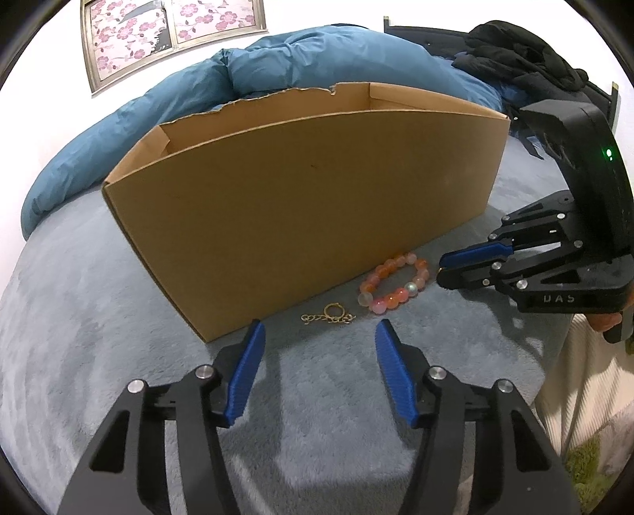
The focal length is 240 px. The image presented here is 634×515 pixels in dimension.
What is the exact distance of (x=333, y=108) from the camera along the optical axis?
28.3cm

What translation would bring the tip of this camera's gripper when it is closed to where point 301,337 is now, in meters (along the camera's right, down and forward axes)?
(-0.009, 0.006, 0.009)

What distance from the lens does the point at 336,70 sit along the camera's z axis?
14.54 inches

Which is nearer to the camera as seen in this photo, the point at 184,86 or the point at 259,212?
the point at 259,212

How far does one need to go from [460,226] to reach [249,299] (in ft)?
0.648

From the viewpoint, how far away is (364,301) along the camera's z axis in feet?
0.501

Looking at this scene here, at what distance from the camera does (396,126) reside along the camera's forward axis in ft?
0.325

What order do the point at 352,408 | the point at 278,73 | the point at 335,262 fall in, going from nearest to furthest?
1. the point at 352,408
2. the point at 335,262
3. the point at 278,73

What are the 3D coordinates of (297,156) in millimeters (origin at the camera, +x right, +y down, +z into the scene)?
(-8, -44, 90)

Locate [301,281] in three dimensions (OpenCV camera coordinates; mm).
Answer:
(-10, 8, 144)

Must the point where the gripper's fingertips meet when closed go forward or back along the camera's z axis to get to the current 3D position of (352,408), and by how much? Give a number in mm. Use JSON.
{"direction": "back", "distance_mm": 24}

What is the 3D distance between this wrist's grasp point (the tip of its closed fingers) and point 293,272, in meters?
0.035

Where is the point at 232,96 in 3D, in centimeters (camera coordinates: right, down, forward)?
(-23.8, -47.4, 53.0)

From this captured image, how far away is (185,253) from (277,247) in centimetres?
4.4

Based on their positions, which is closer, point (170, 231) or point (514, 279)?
point (170, 231)

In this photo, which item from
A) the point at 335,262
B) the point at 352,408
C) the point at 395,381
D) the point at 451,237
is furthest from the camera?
the point at 451,237

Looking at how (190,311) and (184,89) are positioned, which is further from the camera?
(184,89)

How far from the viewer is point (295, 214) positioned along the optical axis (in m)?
0.109

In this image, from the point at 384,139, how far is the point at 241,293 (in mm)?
107

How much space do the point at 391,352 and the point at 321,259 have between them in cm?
6.7

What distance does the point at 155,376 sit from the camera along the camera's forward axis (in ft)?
0.396

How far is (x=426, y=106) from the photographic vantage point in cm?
22.3

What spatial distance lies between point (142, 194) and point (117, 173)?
0.085ft

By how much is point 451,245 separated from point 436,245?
0.016m

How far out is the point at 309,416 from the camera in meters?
0.105

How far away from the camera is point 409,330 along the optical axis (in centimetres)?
13.7

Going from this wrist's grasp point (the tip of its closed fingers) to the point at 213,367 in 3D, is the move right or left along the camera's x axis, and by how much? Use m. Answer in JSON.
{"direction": "left", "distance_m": 0.037}
